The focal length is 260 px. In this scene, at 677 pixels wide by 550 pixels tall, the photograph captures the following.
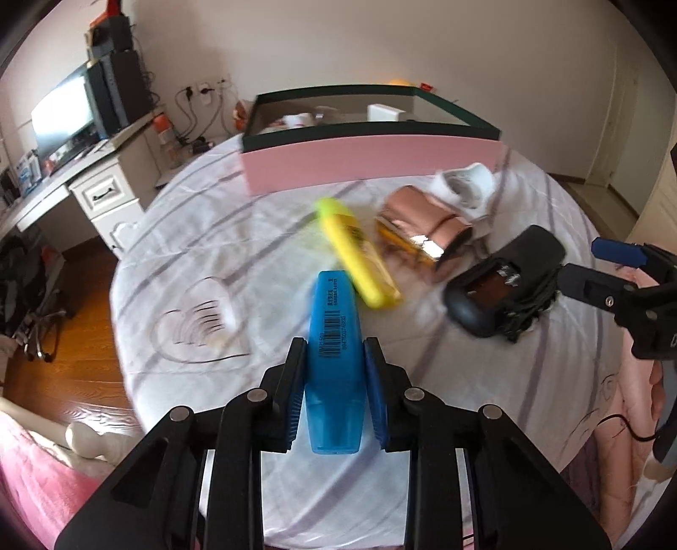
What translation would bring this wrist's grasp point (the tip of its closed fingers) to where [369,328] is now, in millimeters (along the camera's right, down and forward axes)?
(21, -8, 10)

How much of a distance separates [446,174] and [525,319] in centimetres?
11.6

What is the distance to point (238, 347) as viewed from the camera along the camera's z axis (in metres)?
0.134

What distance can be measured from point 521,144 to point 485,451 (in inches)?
89.72

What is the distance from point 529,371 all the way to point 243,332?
16.9 centimetres

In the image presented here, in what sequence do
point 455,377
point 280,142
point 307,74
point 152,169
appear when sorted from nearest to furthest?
point 455,377, point 280,142, point 152,169, point 307,74

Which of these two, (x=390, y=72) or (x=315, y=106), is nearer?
(x=315, y=106)

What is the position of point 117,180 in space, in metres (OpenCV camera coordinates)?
(-0.786, -0.361, 0.660)

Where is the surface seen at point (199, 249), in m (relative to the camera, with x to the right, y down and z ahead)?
(-0.103, -0.022, 0.184)

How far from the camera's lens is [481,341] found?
12.9cm

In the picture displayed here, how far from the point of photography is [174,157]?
912mm

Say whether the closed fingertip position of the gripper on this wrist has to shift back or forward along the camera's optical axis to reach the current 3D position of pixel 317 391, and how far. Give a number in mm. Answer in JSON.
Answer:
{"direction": "back", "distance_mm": 37}

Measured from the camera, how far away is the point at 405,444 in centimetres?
6.1

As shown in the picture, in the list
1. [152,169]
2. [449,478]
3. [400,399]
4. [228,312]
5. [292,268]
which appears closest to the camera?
[449,478]

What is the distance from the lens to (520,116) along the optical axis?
124.6cm

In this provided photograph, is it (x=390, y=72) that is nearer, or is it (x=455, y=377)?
(x=455, y=377)

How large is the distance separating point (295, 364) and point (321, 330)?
1.00 inches

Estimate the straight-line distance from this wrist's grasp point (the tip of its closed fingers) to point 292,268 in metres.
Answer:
0.063

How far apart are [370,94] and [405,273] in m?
0.369

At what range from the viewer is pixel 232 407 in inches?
2.61

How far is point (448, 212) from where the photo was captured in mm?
145

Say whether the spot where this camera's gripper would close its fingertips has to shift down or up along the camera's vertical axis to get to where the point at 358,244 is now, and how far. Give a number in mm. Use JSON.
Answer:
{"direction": "up", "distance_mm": 56}

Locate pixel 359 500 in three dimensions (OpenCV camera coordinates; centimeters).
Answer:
(1.2, 9.8, 8.3)

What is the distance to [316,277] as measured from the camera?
0.539ft

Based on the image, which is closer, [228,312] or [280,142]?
[228,312]

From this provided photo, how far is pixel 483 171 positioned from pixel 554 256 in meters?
0.094

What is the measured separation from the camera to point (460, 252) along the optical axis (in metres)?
0.170
